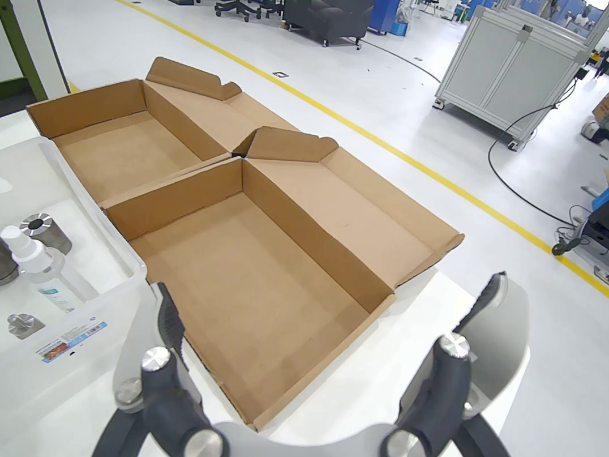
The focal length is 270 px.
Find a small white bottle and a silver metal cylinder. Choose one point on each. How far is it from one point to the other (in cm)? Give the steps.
Small white bottle: at (46, 267), depth ≈ 24.5 cm
Silver metal cylinder: at (41, 227), depth ≈ 32.3 cm
Gap in the image plane ≈ 10.5 cm
Depth gap = 32.3 − 24.5 = 7.8 cm
Total distance = √(gap in the image plane² + depth gap²) = √(10.5² + 7.8²) = 13.1 cm
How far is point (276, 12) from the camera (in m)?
3.759
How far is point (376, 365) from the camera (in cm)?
35.9
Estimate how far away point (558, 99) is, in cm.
208.7
